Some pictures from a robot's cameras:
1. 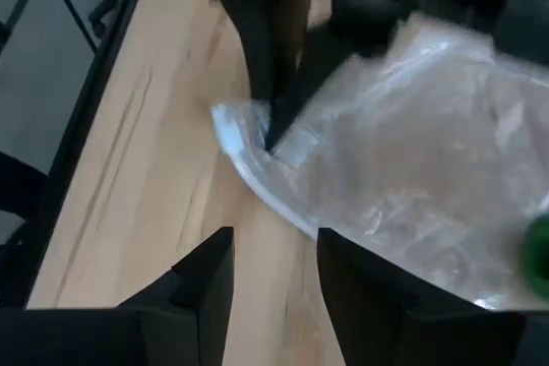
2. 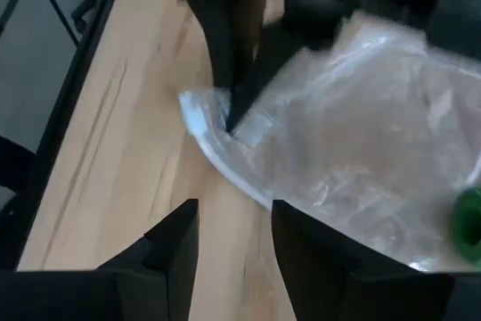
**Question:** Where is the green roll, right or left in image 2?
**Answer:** Right

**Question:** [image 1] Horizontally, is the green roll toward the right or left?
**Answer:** Right

